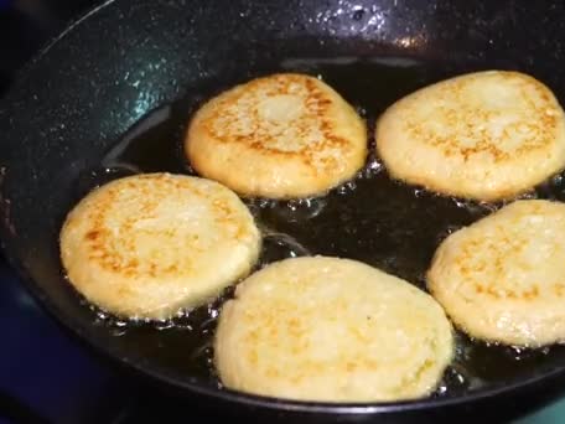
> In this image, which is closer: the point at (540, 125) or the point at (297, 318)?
point at (297, 318)
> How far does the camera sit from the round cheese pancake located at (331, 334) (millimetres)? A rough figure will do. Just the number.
496
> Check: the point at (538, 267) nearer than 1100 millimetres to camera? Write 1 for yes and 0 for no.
1
